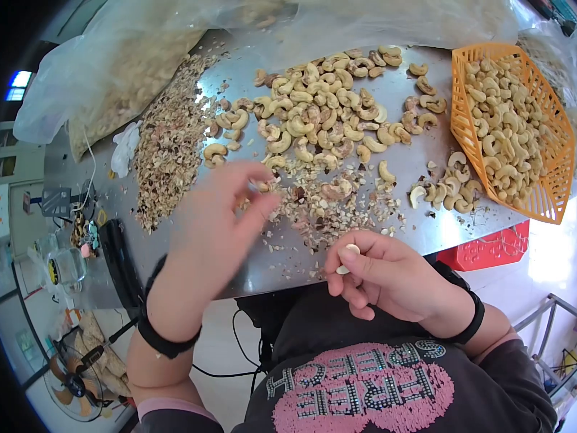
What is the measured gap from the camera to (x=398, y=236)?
0.733 feet

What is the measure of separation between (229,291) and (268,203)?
15.4 centimetres

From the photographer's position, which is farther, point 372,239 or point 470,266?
point 470,266

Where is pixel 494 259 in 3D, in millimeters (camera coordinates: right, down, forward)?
(518, 102, 374)

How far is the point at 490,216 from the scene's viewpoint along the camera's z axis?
194 mm

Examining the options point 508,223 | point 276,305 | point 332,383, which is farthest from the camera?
point 276,305

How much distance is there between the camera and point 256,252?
0.851ft

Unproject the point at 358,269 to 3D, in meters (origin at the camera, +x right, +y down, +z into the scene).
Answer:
(0.055, 0.042, 0.166)

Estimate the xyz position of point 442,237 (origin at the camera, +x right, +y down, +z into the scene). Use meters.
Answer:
(0.178, 0.023, 0.213)

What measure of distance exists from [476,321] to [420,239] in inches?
4.72

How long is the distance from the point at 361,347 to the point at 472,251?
15.82 inches

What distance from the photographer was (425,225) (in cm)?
21.6

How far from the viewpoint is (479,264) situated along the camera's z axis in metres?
0.39

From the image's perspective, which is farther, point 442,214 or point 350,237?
point 442,214

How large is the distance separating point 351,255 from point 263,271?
12.5 cm

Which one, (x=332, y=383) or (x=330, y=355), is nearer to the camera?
(x=332, y=383)

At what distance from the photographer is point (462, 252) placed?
39.7 cm

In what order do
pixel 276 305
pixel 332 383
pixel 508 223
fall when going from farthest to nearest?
pixel 276 305, pixel 508 223, pixel 332 383

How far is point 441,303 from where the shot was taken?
5.73 inches

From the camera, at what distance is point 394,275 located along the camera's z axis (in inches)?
6.12

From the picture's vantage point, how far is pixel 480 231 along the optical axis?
0.654 feet

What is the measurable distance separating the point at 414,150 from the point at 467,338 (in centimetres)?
22.2

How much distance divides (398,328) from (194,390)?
11.41 inches
